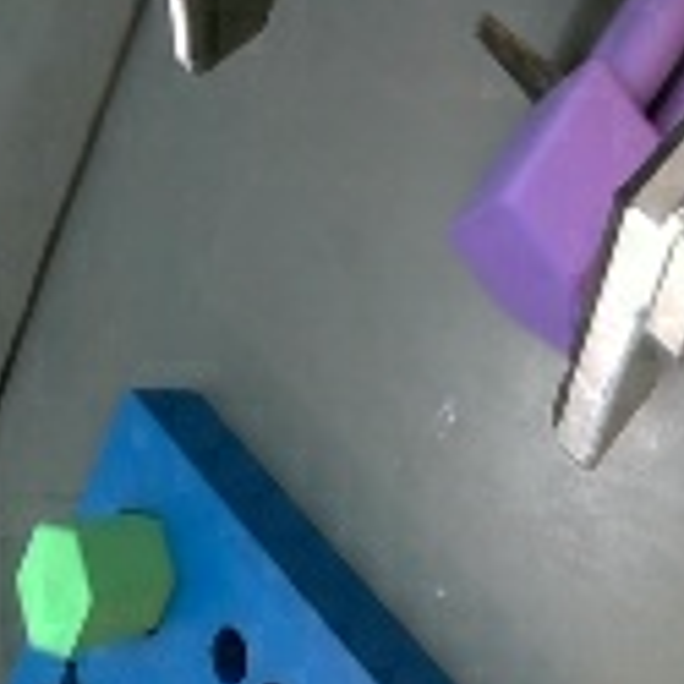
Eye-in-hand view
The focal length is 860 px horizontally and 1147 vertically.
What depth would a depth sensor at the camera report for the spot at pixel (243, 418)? 41.4cm
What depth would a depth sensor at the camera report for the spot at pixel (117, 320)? 45.5cm
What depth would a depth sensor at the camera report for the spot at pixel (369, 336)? 38.5cm
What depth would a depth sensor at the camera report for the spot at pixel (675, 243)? 10.4cm
